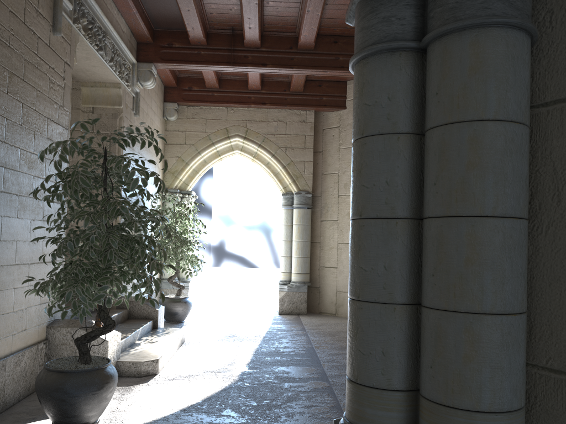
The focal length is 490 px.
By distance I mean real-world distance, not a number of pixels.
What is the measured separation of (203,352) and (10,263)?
2.00 meters

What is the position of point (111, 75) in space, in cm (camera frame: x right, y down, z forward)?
(-162, -150, 462)

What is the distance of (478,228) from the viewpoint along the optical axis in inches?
46.1

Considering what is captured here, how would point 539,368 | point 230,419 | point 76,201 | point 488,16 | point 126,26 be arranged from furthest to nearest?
point 126,26
point 230,419
point 76,201
point 539,368
point 488,16

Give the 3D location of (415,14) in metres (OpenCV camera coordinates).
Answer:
(0.36, -0.60, 1.33)

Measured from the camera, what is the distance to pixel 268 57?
5414mm

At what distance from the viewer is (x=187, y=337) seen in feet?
16.7

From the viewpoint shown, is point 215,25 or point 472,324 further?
point 215,25

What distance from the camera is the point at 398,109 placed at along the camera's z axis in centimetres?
133

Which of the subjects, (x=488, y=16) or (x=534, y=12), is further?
(x=534, y=12)

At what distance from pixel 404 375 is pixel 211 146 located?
6.04 meters

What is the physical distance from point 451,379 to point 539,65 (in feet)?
2.78

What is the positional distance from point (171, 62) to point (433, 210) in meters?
4.78

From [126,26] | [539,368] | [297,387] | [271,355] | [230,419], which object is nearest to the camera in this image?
[539,368]

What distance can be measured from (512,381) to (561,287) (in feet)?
0.89

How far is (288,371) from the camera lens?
3.81 m

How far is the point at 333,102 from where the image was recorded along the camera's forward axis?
6933mm

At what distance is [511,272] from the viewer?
3.85 feet

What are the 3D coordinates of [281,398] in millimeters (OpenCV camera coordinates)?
(-9, 1044, 3123)

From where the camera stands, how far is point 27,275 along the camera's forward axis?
3.02 meters

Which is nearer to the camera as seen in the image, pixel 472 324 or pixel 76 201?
pixel 472 324

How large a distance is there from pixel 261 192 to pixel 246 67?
3.63m

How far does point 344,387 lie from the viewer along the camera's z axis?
341 centimetres
